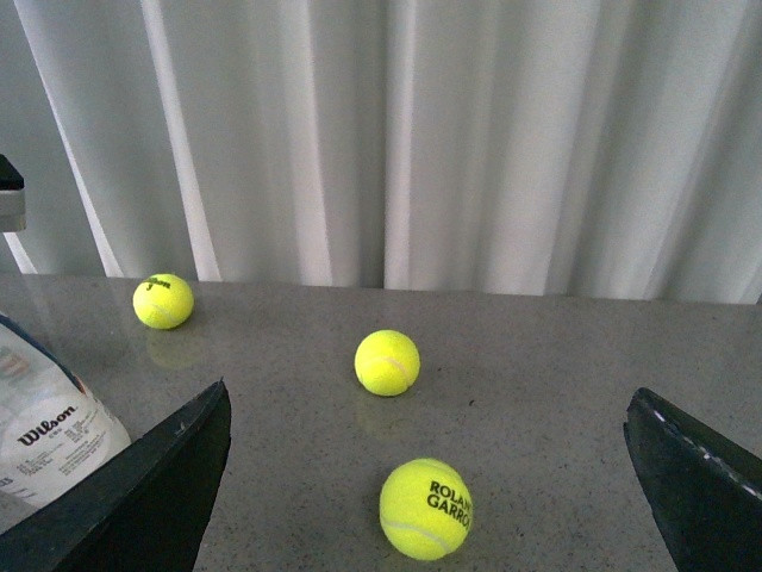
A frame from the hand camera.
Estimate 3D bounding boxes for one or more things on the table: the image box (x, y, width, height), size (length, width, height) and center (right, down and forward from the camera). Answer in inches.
yellow tennis ball: [380, 459, 94, 101]; [2.3, 2.1, 2.5]; [1.2, 6.7, 13.3] in

